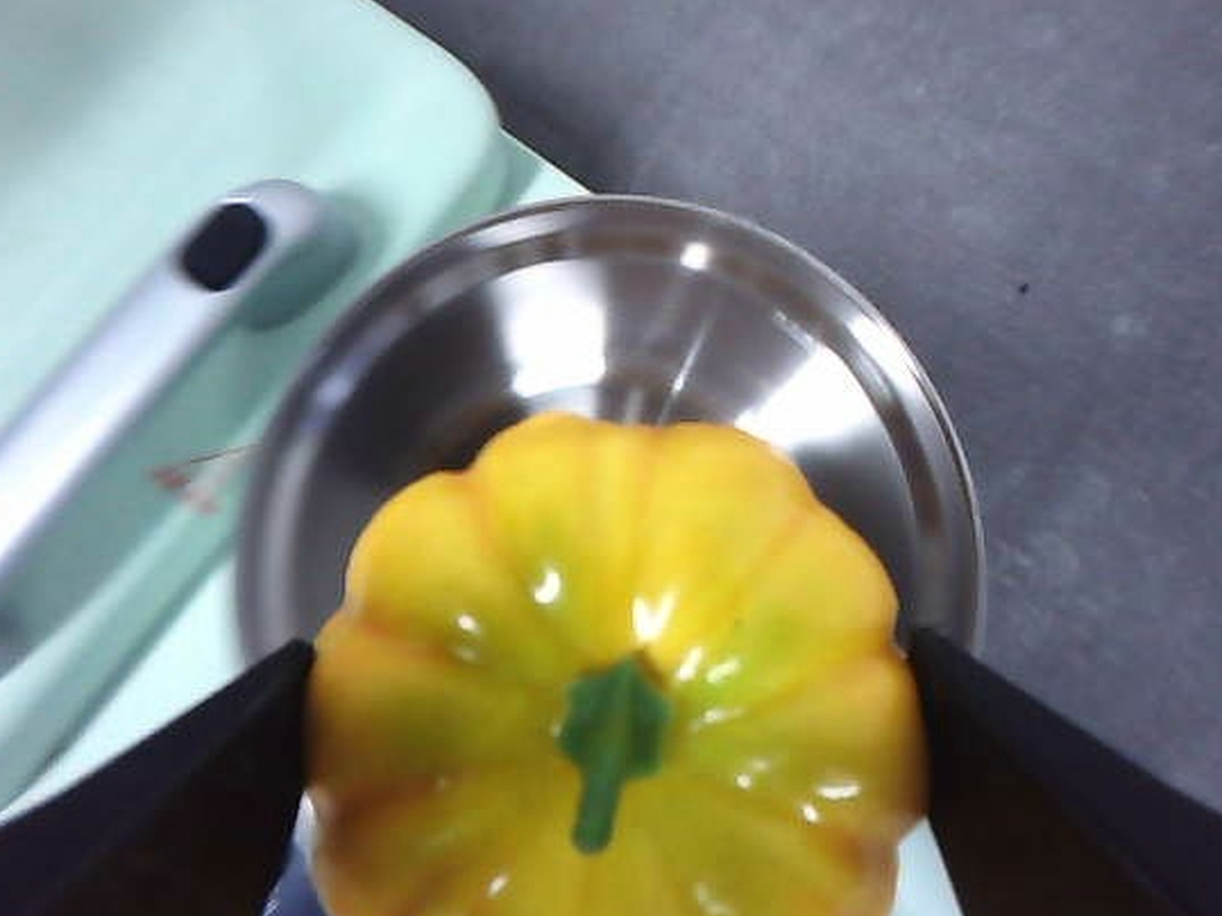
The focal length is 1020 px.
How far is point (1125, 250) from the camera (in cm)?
38.5
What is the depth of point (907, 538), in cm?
22.1
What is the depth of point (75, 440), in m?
0.23
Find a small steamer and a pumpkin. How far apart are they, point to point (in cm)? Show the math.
Small steamer: at (613, 348), depth ≈ 23.4 cm
Pumpkin: at (622, 760), depth ≈ 10.7 cm
Gap in the image plane ≈ 5.3 cm
Depth gap = 23.4 − 10.7 = 12.7 cm
Straight-line distance = √(gap in the image plane² + depth gap²) = √(5.3² + 12.7²) = 13.8 cm
